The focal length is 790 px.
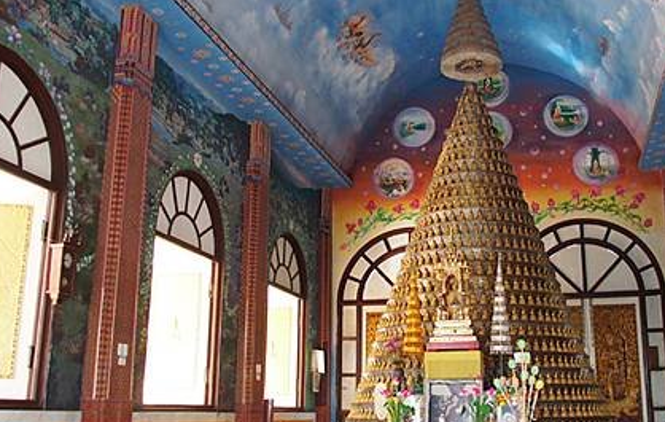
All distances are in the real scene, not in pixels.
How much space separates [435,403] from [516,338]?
5.82 feet

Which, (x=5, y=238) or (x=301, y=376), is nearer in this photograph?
(x=5, y=238)

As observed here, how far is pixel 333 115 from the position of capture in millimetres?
15648

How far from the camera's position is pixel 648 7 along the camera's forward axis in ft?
36.9

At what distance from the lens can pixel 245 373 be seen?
12.5 metres

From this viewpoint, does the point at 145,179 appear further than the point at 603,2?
No

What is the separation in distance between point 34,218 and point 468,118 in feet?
21.1

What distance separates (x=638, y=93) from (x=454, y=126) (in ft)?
13.0

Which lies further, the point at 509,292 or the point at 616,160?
the point at 616,160

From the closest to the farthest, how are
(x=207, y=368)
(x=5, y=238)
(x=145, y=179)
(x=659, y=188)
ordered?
(x=5, y=238)
(x=145, y=179)
(x=207, y=368)
(x=659, y=188)

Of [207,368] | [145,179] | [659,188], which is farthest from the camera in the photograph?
[659,188]

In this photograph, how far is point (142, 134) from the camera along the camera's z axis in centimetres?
971

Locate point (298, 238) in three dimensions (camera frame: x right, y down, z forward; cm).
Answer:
(-69, 55, 1618)

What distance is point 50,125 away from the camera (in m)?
8.59

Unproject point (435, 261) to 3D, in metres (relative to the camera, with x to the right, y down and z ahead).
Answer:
(1.39, 0.69, 10.64)

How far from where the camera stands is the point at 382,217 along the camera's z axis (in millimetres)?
17013

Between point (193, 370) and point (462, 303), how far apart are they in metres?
4.42

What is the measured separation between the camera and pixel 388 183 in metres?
17.2

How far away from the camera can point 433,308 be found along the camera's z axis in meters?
10.2

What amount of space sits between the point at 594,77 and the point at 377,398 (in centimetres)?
932

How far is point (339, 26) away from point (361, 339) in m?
6.56

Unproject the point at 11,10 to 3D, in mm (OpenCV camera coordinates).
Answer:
(-3166, -1983, 8042)

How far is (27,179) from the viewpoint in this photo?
323 inches
